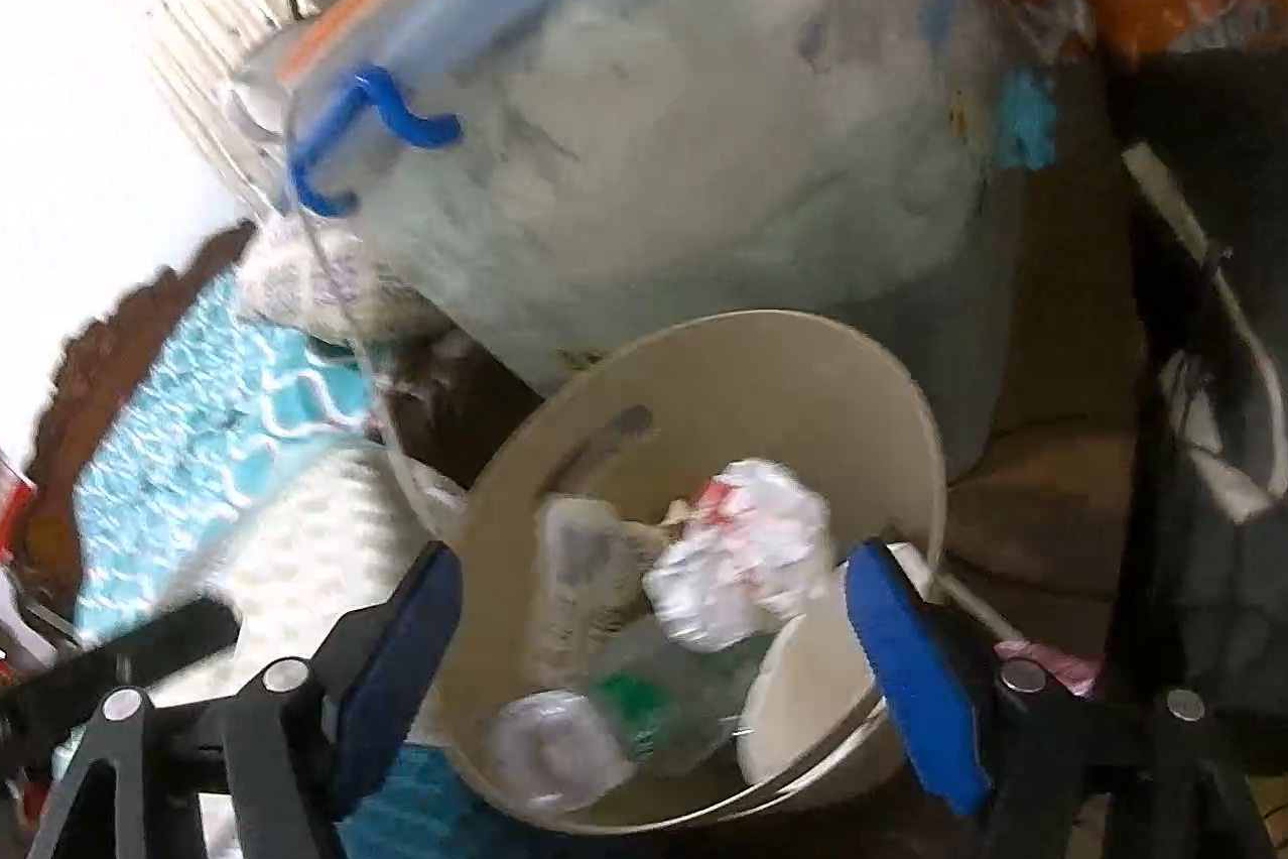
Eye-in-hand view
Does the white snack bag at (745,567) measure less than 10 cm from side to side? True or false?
true
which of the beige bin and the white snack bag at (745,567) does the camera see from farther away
the beige bin
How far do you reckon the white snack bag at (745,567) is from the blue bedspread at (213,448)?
122.7 cm
